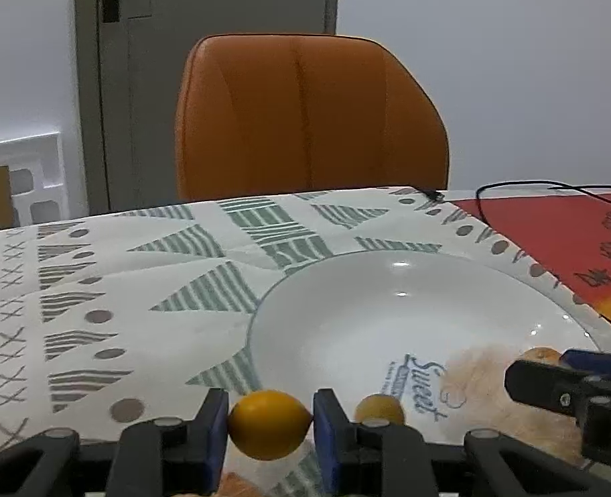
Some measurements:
Operator: What distance is the orange chair at pixel 309,117 from the camera at in millimetres? Number only.
Robot: 786
Operator: Checking: how far is the white plate at pixel 386,298 from my camera right now in millimetres? Number only.
Robot: 326
Operator: Distance of the small orange kumquat at pixel 270,425 from the lens in millimetres? Number only.
Robot: 135
Operator: Report the depth value at point 204,306. Give it in millimetres. Number only.
Robot: 326
Operator: What's the depth of point 226,94 in this frame in millimetres? Number only.
Robot: 673
Operator: nearer the camera? point 26,266 or point 344,468
Robot: point 344,468
Operator: depth check: point 108,19 vs point 335,335, which is farther
Robot: point 108,19
